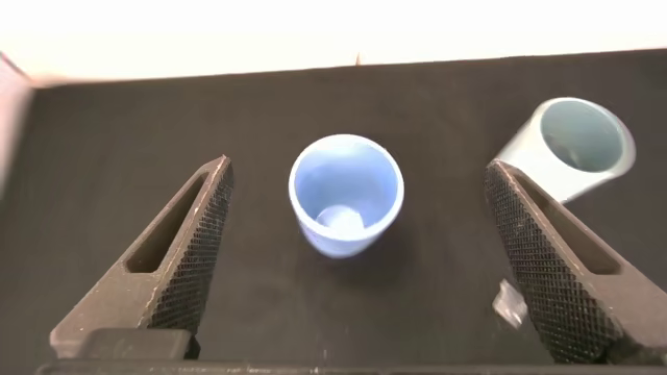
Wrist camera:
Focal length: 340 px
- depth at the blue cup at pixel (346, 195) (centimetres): 31
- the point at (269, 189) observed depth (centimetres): 34
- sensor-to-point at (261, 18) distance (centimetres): 36
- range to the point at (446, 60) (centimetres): 41
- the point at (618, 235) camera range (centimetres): 32
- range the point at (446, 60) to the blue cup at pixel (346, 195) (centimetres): 23
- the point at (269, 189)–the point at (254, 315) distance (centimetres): 12
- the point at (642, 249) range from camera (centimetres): 31
